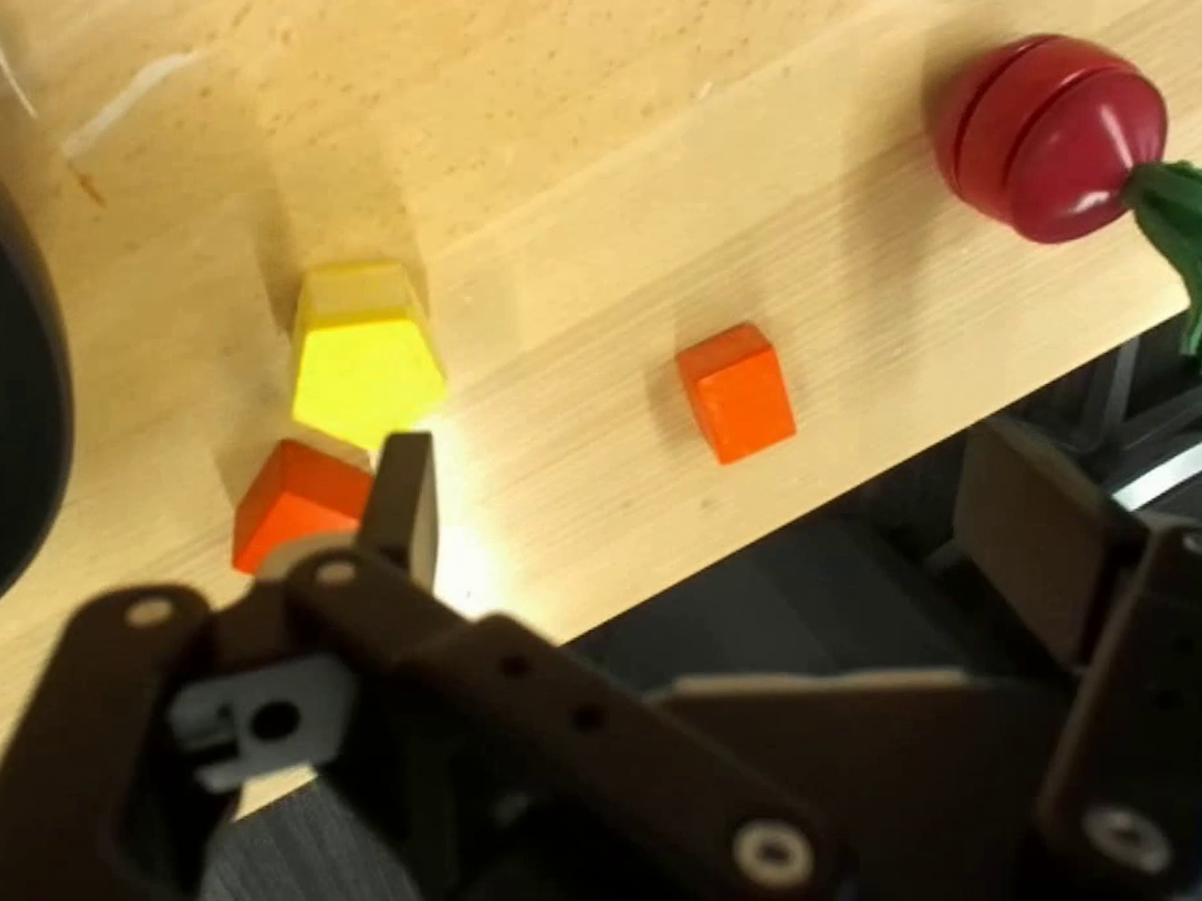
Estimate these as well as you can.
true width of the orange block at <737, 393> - 1.2 inches
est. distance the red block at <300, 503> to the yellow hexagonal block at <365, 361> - 2.3 inches
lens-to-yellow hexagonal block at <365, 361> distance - 10.2 inches
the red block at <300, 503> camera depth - 11.4 inches
